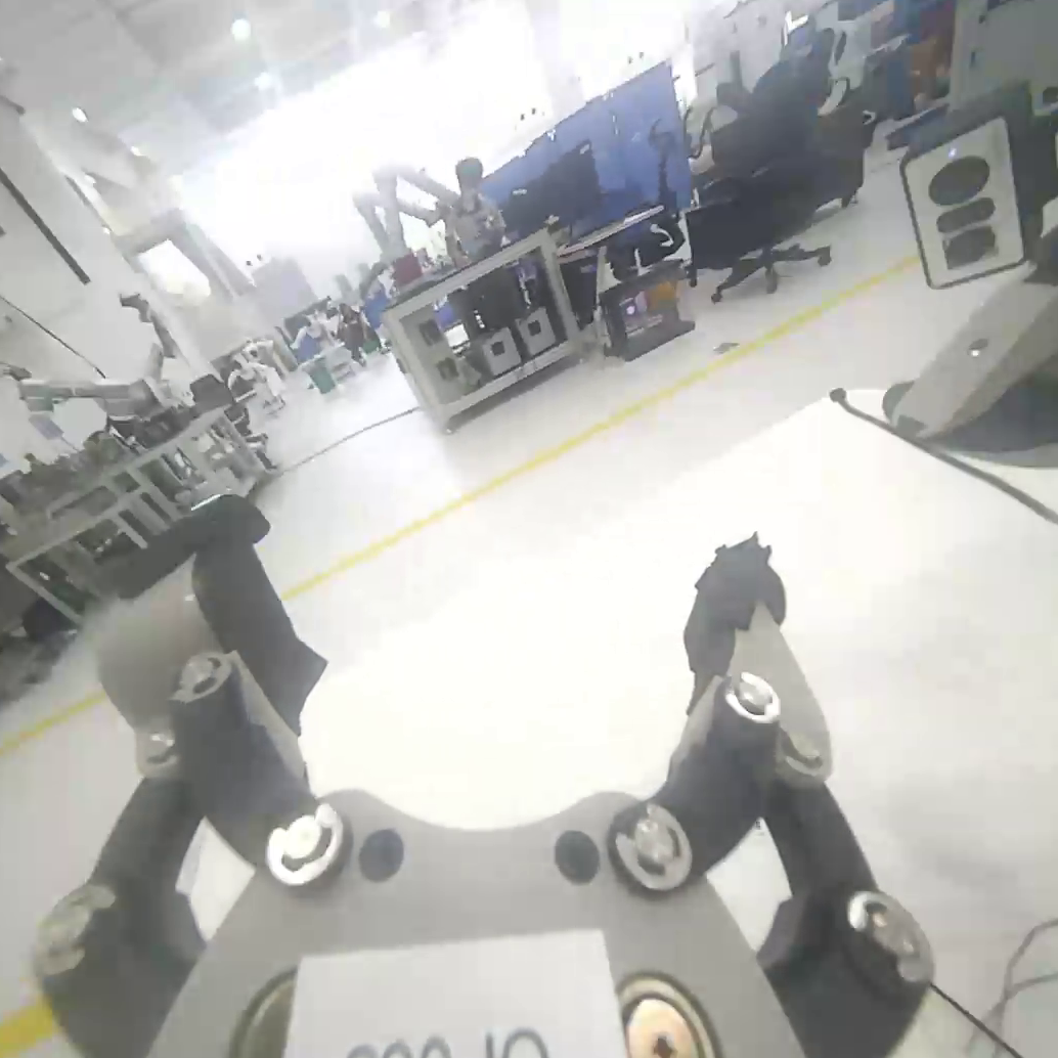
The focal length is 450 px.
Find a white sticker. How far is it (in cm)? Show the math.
Position in the image: (513, 1006)
Edge pixels: (294, 1003), (617, 1003)
Apparent size = 617 - 294 = 323 px
Physical size ~ 3.3 cm
Depth = focal length * physical size / apparent size = 450 * 3.3 / 323 = 4.6 cm
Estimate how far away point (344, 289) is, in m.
5.117
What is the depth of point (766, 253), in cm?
300.4
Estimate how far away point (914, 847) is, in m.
0.266
